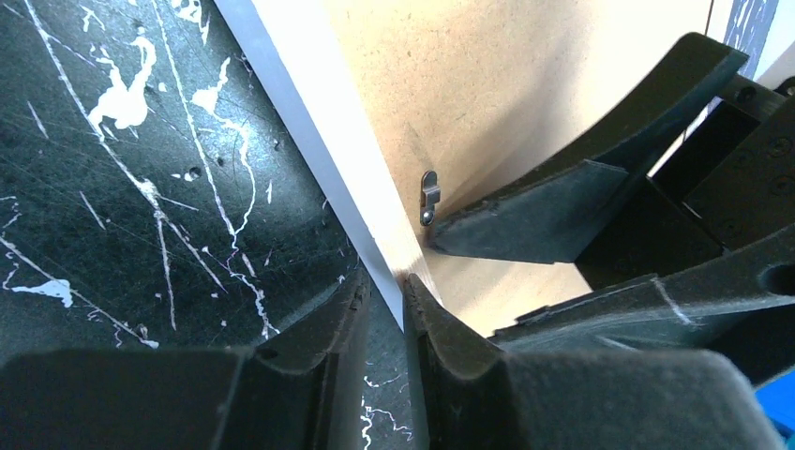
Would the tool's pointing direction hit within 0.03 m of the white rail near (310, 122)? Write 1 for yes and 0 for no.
0
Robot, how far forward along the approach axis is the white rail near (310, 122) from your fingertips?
roughly 0.007 m
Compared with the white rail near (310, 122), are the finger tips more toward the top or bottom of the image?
bottom
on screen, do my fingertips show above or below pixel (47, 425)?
above
